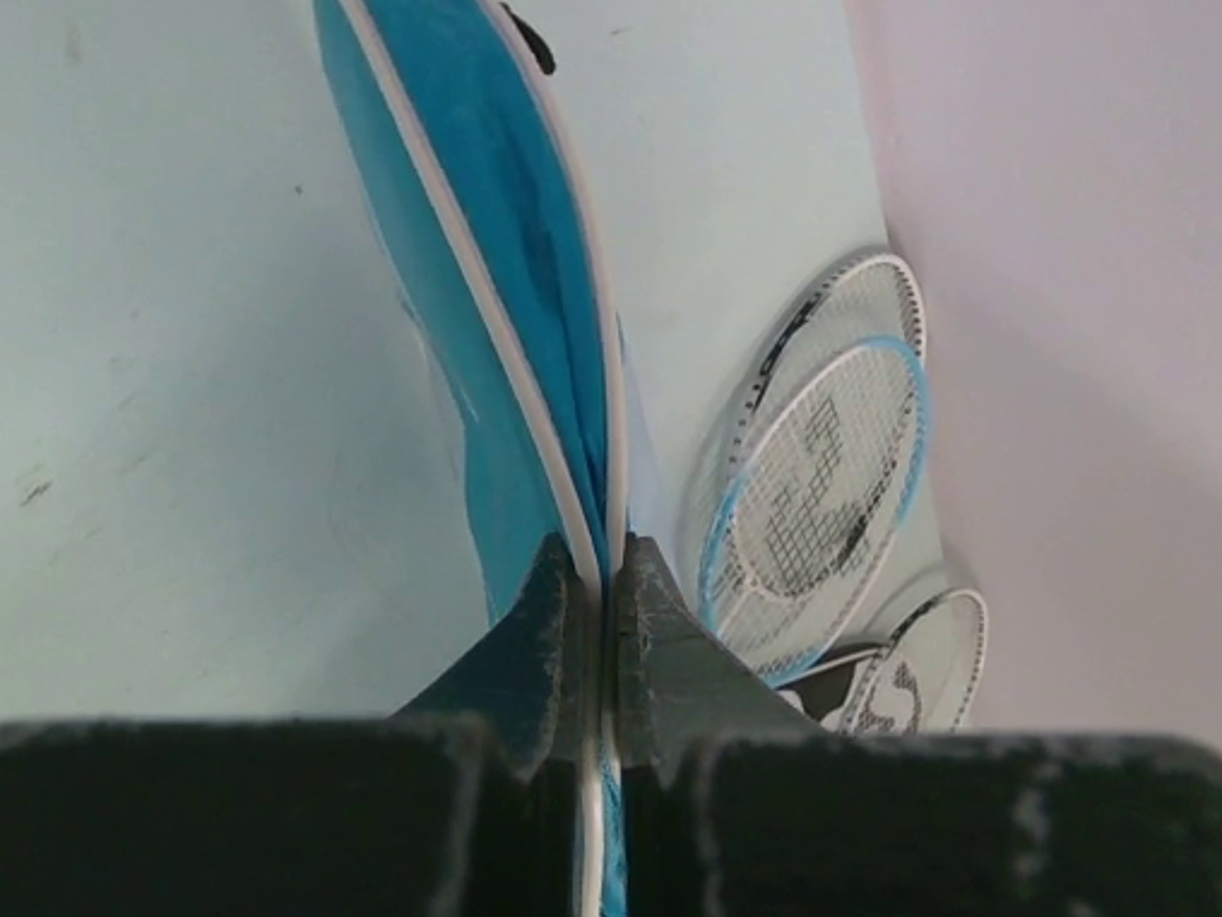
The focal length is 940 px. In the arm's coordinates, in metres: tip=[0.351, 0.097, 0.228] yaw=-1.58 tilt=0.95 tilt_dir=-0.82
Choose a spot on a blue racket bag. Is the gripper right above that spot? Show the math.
Blue racket bag: at (487, 222)
Spot straight below the gripper: (125, 370)
Gap right in the image ≈ 0.003 m
Gap up in the image ≈ 0.050 m
Image right, in the arm's axes = (cos(yaw), sin(yaw)) = (cos(-1.58), sin(-1.58)) = (-0.009, -1.000)
Image up, in the arm's axes = (-sin(yaw), cos(yaw)) = (1.000, -0.009)
Move = gap right · image right + gap up · image up = 0.003 · (-0.009, -1.000) + 0.050 · (1.000, -0.009) = (0.050, -0.003) m
Target = tip + move = (0.351, 0.097) + (0.050, -0.003) = (0.401, 0.094) m
Distance to move = √(0.050² + (-0.003)²) = 0.050 m
Lined up (within 0.02 m)? 0.050 ≥ 0.02, so no
